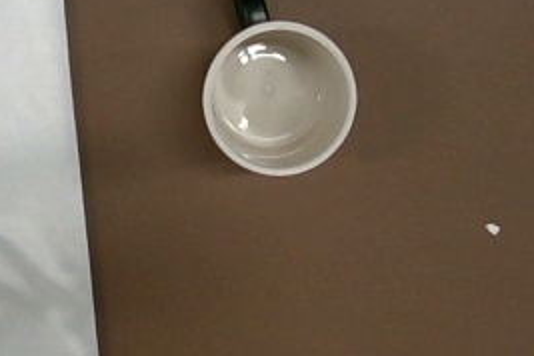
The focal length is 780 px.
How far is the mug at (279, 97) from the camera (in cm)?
52.2
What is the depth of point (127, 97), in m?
0.566
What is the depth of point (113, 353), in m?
0.599
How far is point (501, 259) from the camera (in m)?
0.580
